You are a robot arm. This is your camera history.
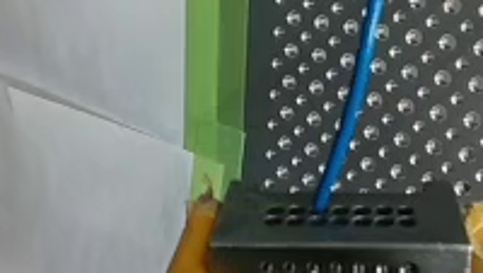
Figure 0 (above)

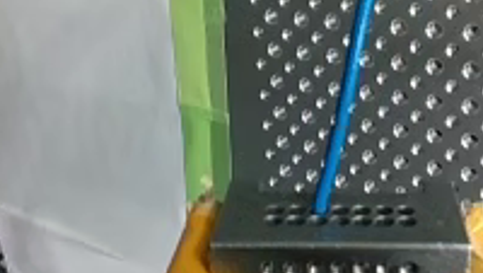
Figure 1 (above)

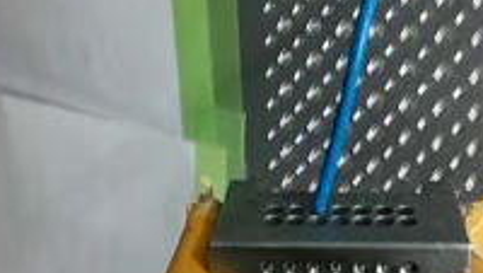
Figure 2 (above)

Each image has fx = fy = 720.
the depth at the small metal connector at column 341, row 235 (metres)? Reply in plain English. The small metal connector at column 341, row 235 is at a depth of 0.114 metres.
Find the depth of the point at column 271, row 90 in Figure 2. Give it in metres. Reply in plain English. In camera coordinates, the point at column 271, row 90 in Figure 2 has a depth of 0.448 metres.
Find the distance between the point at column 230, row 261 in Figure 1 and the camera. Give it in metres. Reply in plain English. From where the picture was taken, the point at column 230, row 261 in Figure 1 is about 0.116 metres away.
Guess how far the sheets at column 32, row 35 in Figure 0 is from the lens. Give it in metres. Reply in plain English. The z-distance from the camera to the sheets at column 32, row 35 in Figure 0 is 0.601 metres.
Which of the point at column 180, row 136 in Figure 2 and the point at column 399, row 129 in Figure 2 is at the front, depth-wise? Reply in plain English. Of the point at column 399, row 129 in Figure 2 and the point at column 180, row 136 in Figure 2, the one nearer the lens is the point at column 399, row 129 in Figure 2.
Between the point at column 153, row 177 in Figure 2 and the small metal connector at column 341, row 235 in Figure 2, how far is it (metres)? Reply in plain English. In the real scene, the small metal connector at column 341, row 235 in Figure 2 and the point at column 153, row 177 in Figure 2 are separated by 0.425 metres, point to point.
